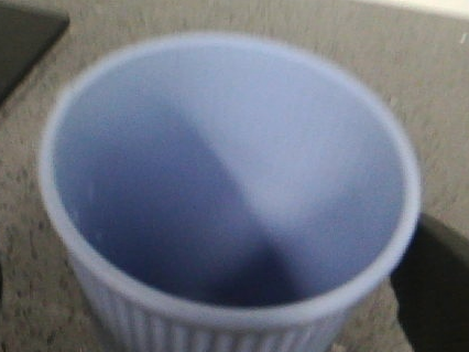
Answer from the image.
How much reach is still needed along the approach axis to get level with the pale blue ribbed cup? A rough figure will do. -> Approx. 32 mm.
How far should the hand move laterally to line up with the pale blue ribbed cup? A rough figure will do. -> 8 mm right.
